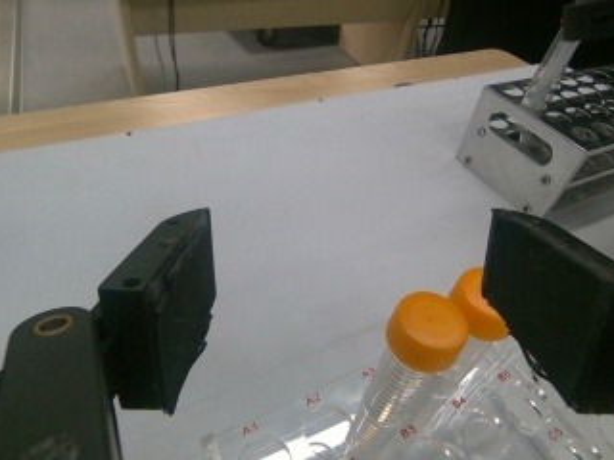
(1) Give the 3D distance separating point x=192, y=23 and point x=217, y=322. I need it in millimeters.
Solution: 1432 millimetres
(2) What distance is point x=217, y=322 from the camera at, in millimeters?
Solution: 246 millimetres
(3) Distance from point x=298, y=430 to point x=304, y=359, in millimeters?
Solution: 95 millimetres
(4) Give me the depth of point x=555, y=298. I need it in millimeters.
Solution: 77 millimetres
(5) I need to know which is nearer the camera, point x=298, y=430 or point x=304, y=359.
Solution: point x=298, y=430
